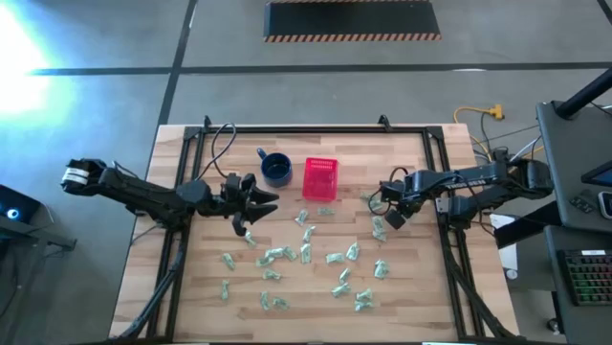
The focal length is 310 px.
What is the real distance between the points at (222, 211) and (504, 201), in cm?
72.4
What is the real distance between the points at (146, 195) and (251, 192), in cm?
25.2
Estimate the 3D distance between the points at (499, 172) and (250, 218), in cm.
59.0
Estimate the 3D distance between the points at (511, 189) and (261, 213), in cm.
59.0
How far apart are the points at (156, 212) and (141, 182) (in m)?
0.161
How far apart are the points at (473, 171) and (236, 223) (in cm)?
57.7
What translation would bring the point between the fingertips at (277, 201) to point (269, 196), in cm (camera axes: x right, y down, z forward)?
-2.4, -1.1, 1.4
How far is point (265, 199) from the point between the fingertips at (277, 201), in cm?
4.3
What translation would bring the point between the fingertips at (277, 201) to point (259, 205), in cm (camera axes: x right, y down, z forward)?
-4.4, 0.8, -2.2
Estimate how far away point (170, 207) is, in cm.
77.2
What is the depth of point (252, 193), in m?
0.803
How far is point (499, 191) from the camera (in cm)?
77.2
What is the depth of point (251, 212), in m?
0.770
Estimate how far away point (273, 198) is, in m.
0.802
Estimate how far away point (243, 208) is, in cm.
75.0
